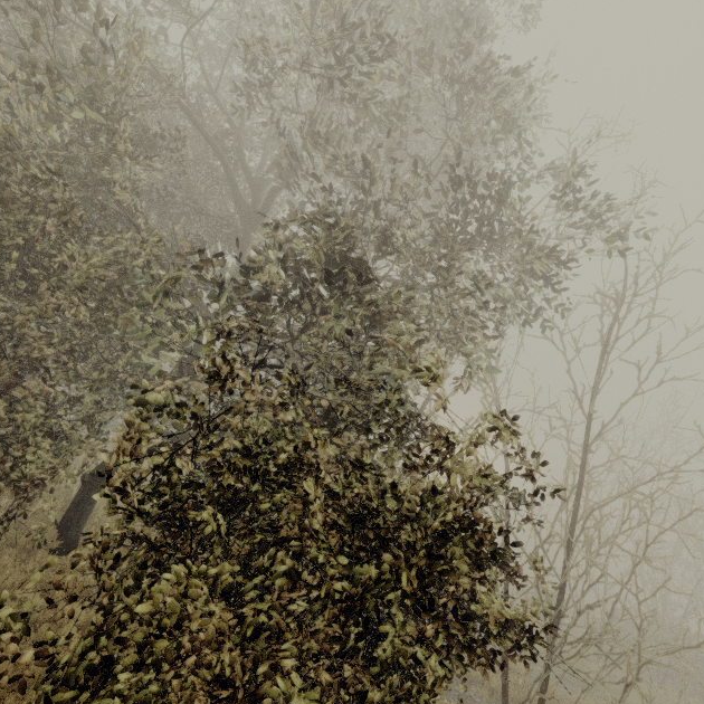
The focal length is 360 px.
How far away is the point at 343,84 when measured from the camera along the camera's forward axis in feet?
18.7

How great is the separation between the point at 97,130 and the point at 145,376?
4207 millimetres

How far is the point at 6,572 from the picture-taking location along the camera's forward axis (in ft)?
17.9

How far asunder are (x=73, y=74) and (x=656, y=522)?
30.0 metres

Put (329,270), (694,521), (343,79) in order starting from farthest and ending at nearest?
(694,521)
(343,79)
(329,270)

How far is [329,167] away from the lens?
21.1ft

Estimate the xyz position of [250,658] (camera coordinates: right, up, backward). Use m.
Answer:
(-0.62, -1.89, -2.21)

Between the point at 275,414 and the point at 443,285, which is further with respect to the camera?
the point at 443,285

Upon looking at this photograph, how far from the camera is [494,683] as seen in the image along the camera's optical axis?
9611mm

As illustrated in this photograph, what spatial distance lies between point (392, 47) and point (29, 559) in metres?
11.7

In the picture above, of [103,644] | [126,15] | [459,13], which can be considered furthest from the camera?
[459,13]

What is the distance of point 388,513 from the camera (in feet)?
10.0

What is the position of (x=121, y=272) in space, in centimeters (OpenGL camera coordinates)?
(-359, 125, -557)

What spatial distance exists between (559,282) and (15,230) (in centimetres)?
837

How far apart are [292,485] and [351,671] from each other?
1.20 m

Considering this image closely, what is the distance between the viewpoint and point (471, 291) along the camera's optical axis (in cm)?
540

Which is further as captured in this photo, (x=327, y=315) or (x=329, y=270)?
(x=327, y=315)

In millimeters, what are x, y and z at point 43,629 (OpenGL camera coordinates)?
(-4030, -3619, -4677)

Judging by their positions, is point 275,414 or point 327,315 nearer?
point 275,414

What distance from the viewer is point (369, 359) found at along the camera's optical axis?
4.31 m

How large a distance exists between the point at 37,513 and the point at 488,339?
10861 mm

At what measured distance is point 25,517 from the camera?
228 inches

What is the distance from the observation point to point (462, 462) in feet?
10.9
